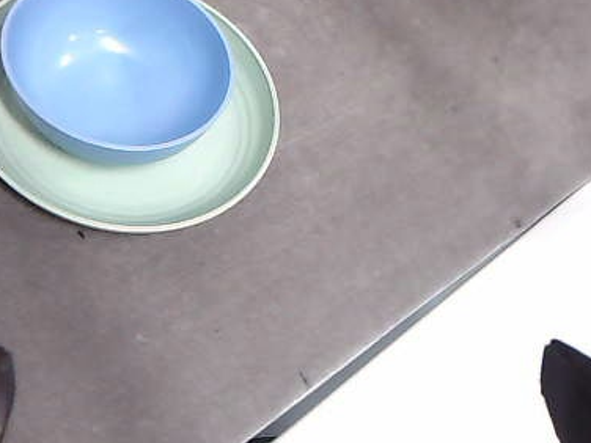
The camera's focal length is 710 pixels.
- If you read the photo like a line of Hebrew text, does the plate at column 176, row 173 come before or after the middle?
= after
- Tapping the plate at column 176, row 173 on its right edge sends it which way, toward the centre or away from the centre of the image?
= away from the centre
